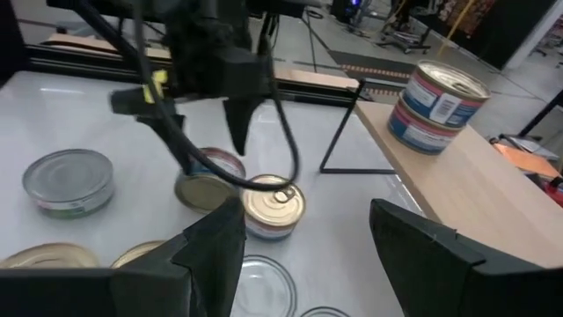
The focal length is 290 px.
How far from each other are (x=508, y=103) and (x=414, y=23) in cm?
222.0

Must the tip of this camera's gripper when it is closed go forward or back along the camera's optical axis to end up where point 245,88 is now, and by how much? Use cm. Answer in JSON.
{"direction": "forward", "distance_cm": 17.1}

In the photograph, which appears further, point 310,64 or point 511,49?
point 511,49

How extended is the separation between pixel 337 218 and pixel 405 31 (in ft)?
17.697

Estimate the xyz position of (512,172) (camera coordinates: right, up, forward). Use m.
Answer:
(0.302, -0.017, 0.373)

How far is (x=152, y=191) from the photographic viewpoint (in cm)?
38.6

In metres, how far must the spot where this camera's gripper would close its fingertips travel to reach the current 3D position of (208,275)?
0.052

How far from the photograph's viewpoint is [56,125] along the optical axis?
42.7 cm

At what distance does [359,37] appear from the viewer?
4.348m

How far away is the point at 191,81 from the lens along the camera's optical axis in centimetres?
28.0

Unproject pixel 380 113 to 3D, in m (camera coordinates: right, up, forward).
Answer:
(0.135, 0.065, 0.402)

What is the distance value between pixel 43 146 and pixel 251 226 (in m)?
0.315

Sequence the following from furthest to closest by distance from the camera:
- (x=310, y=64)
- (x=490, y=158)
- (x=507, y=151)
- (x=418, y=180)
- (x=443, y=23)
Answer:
(x=443, y=23) > (x=310, y=64) > (x=507, y=151) > (x=490, y=158) > (x=418, y=180)

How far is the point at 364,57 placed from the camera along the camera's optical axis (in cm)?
371.0

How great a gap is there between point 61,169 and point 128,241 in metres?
0.119

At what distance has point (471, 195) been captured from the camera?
0.311m

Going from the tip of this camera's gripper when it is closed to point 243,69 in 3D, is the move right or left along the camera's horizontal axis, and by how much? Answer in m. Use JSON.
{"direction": "left", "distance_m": 0.050}

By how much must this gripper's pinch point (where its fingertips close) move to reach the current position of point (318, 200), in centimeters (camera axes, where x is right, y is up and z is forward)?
(4.3, -4.8, 34.7)

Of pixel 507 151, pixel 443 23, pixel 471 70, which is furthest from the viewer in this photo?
pixel 443 23

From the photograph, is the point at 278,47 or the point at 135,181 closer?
the point at 135,181

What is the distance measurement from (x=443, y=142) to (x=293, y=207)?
20.1 centimetres

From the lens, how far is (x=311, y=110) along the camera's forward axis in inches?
26.03

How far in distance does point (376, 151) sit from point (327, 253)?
29.5 centimetres

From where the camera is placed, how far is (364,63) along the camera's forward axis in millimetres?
3531

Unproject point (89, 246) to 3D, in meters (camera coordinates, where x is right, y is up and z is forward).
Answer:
(-0.218, -0.096, 0.311)

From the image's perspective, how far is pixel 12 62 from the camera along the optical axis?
1.581 feet

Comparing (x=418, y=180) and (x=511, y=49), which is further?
(x=511, y=49)
